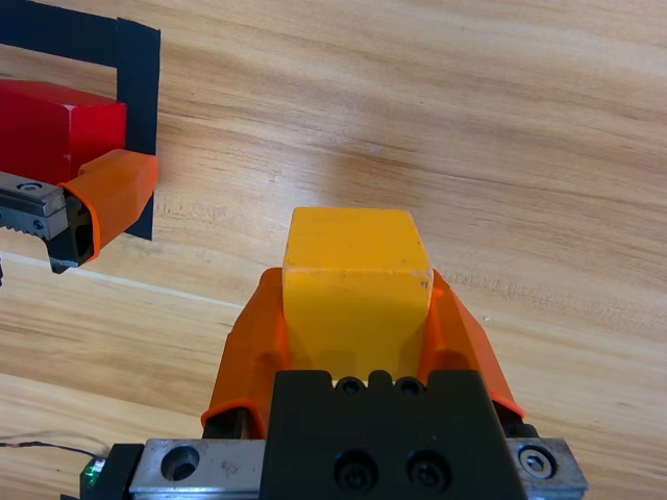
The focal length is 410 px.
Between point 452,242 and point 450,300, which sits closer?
point 450,300

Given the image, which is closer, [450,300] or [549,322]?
[450,300]

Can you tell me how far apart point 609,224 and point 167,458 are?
0.212m

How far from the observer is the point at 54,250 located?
0.455 ft

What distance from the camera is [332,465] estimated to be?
65 mm

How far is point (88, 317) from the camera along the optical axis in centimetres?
24.3

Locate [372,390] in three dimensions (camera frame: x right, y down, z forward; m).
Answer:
(0.008, 0.025, 0.079)

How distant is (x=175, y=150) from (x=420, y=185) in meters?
0.121

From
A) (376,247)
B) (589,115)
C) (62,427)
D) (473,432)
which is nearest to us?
(473,432)

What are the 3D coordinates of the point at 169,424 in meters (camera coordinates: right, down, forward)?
(-0.110, 0.111, 0.272)

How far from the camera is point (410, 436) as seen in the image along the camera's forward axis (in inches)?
2.73

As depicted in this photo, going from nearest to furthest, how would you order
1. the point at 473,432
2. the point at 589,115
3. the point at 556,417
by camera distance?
1. the point at 473,432
2. the point at 589,115
3. the point at 556,417

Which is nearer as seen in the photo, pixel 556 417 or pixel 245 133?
pixel 245 133

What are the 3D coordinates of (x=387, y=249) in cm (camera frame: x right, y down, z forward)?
(1.5, -0.3, 11.6)

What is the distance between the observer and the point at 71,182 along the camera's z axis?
0.138 m

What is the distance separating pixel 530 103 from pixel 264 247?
143 mm

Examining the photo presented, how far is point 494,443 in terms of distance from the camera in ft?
0.224

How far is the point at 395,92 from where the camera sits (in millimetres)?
181

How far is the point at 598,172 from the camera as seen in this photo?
18.8 cm

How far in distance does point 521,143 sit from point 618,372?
146 millimetres

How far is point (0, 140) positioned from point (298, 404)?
171 millimetres

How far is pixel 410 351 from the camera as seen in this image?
12.0 centimetres
